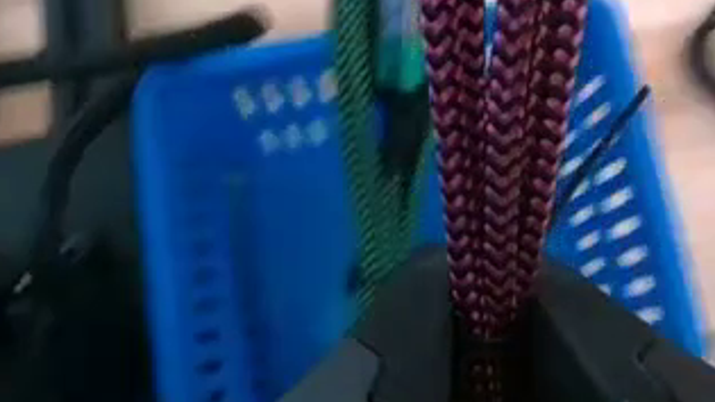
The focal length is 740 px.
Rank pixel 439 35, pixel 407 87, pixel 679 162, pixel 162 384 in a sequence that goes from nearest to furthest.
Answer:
1. pixel 439 35
2. pixel 407 87
3. pixel 162 384
4. pixel 679 162

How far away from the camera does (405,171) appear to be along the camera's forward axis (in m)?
0.15

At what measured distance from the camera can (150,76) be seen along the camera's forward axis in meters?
0.18

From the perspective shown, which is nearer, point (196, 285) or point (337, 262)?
point (196, 285)

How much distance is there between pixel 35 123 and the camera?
24.4 cm

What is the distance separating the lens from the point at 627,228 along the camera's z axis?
174mm

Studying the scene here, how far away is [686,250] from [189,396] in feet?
0.48

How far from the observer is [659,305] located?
0.541ft

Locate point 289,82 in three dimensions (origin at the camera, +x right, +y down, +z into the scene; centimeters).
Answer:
(-1.7, -3.0, 18.9)

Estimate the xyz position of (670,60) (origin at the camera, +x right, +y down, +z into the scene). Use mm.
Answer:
(99, -44, 223)

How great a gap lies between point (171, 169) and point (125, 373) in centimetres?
5.5

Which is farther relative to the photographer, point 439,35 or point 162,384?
point 162,384

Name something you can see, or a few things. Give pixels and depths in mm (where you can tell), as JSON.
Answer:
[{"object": "green cable", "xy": [364, 101]}, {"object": "blue basket", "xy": [253, 214], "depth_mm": 226}]

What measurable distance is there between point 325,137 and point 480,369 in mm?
146

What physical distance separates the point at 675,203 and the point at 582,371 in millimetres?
166

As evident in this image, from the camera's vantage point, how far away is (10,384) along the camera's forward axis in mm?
154

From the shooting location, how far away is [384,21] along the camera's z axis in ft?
0.49

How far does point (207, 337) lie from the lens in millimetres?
190
